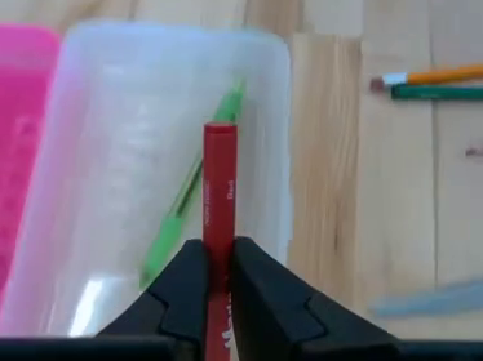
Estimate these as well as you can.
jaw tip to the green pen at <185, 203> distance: 13.3 centimetres.
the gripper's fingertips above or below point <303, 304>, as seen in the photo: Above.
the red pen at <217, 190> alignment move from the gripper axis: 0.3 centimetres left; 2.4 centimetres up.
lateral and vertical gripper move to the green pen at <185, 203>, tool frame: 1.0 centimetres left; 3.6 centimetres down.
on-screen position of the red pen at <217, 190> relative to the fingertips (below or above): Above.
